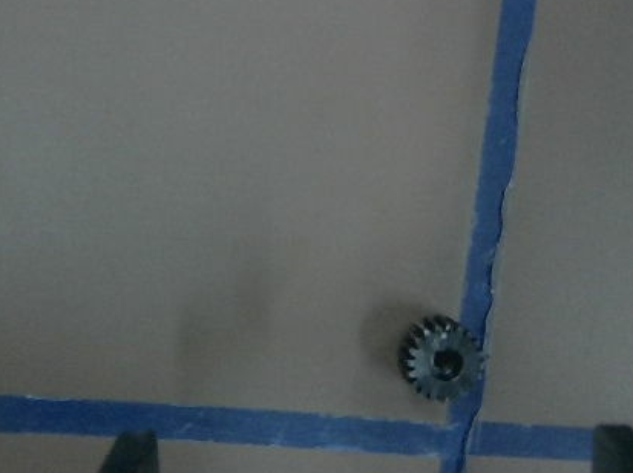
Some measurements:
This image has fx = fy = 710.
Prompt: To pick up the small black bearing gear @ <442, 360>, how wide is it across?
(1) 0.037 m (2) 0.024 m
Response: 2

